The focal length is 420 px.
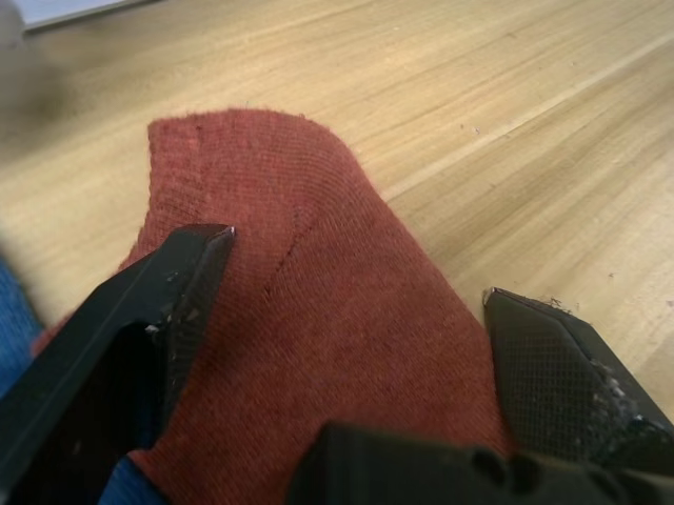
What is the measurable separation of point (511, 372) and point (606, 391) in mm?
24

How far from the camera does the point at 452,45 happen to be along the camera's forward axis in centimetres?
17.5

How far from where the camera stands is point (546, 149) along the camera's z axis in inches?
5.90

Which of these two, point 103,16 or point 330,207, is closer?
point 330,207

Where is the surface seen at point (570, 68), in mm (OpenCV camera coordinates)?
(97, -76, 170)

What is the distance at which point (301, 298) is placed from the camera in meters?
0.098

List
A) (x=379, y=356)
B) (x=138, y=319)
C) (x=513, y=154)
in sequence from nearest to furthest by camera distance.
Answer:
(x=138, y=319), (x=379, y=356), (x=513, y=154)

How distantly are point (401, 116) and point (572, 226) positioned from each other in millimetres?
71

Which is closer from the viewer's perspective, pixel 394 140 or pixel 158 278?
pixel 158 278

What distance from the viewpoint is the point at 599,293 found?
0.408 ft

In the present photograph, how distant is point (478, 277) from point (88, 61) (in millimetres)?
156

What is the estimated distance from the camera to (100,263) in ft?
0.368

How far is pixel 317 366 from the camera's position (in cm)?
9.1

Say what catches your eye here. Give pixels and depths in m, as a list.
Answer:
- fabric (325, 316): 0.096 m

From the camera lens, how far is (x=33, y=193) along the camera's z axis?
12.1 cm

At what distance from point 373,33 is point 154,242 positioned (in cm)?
13.4

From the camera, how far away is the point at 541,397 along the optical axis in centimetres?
8.0

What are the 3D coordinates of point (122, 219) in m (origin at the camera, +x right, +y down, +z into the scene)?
(-0.061, -0.009, 0.118)
